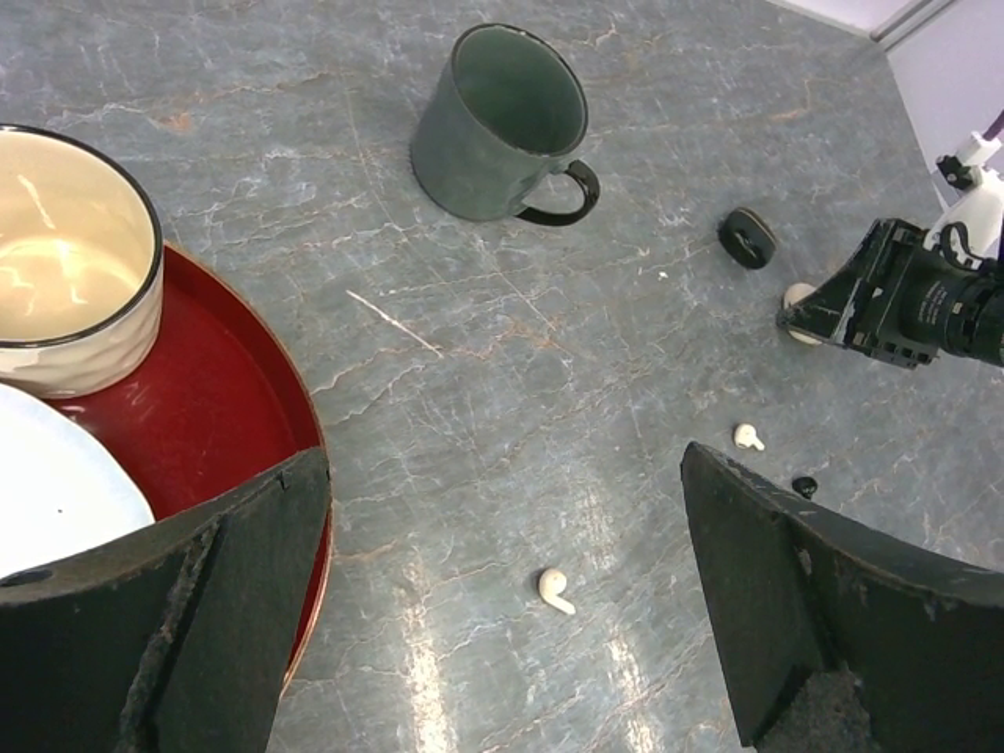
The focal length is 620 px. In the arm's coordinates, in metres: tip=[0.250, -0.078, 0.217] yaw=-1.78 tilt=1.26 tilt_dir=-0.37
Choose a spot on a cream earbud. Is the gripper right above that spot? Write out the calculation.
Cream earbud: pixel (552, 584)
Going straight down, the gripper lands at: (338, 532)
Error right in the picture ≈ 0.127 m
Error up in the picture ≈ -0.025 m
Picture right, in the arm's axes = (cos(yaw), sin(yaw)) = (cos(-1.78), sin(-1.78)) = (-0.208, -0.978)
Picture up, in the arm's axes = (-sin(yaw), cos(yaw)) = (0.978, -0.208)
Move = error right · picture right + error up · picture up = 0.127 · (-0.208, -0.978) + (-0.025) · (0.978, -0.208) = (-0.051, -0.119) m
Goal = tip + move = (0.250, -0.078) + (-0.051, -0.119) = (0.199, -0.197) m
Distance to move = √((-0.051)² + (-0.119)²) = 0.129 m
Lined up (within 0.02 m)? 0.129 ≥ 0.02, so no
